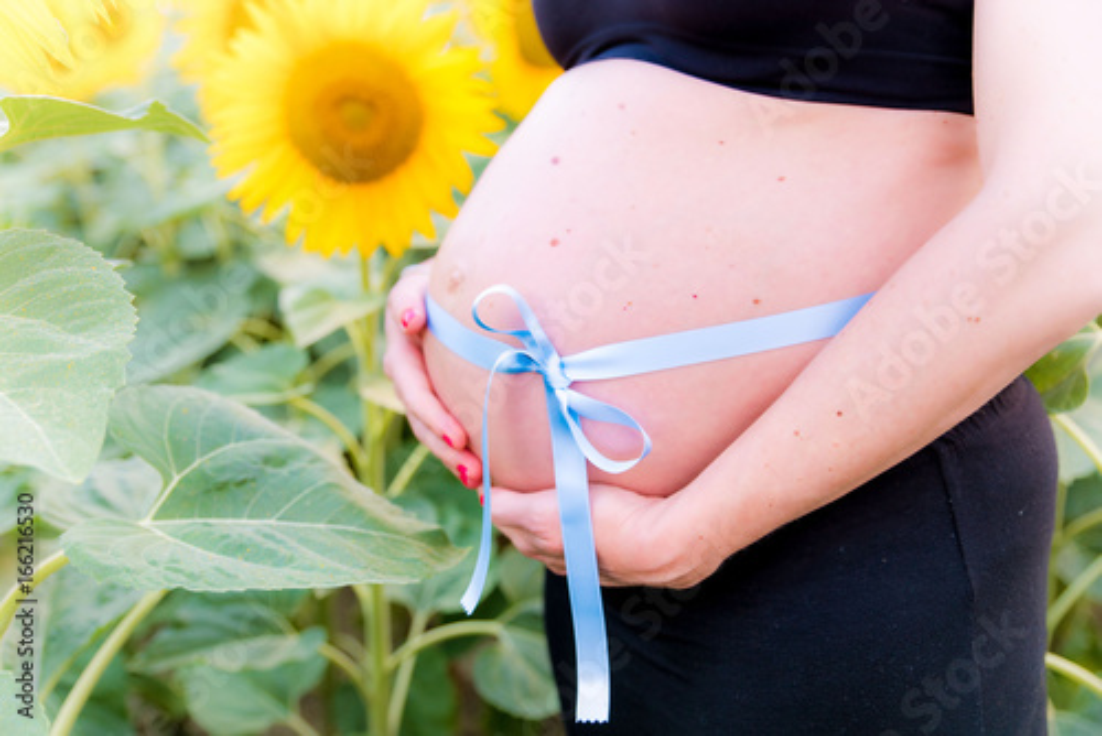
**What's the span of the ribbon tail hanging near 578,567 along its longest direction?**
approx. 20.2cm

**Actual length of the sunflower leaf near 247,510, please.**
approx. 26.0cm

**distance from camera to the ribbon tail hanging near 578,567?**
approx. 91.9cm

